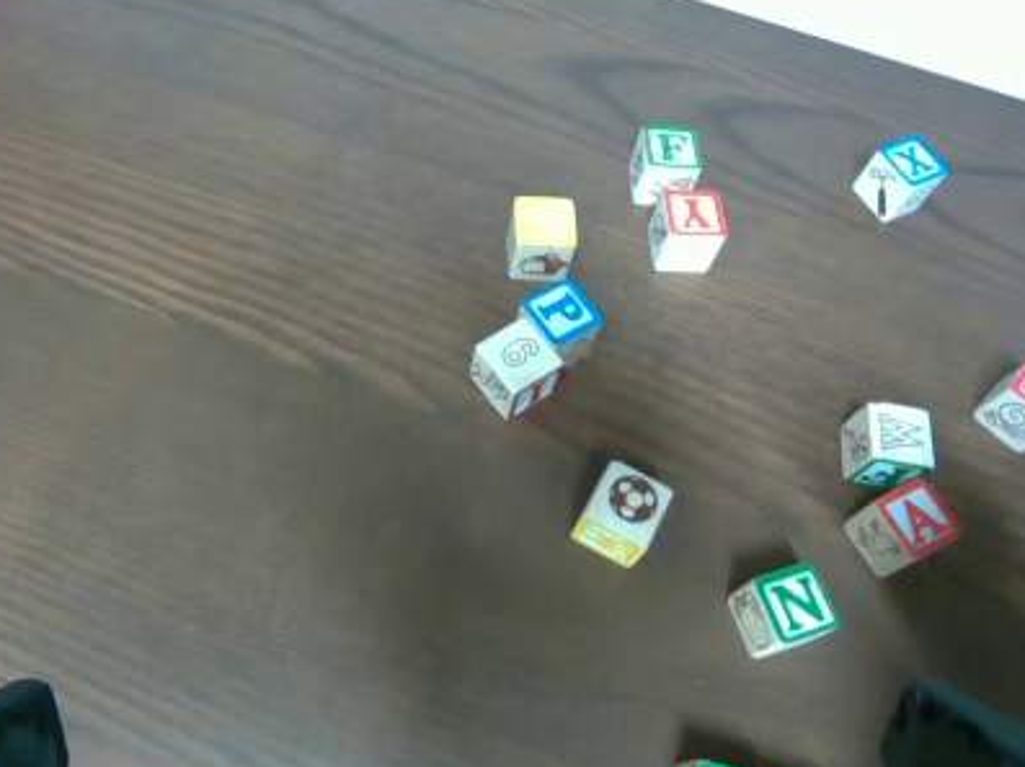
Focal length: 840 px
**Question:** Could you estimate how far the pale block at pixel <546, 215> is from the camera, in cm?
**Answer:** About 42.0 cm from the camera.

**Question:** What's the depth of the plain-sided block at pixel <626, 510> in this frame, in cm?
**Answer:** Estimated at 35.4 cm.

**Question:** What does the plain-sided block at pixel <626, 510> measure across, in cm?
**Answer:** That'd be about 3.0 cm.

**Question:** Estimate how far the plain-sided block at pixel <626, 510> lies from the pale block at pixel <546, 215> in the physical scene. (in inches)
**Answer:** 6.2 in

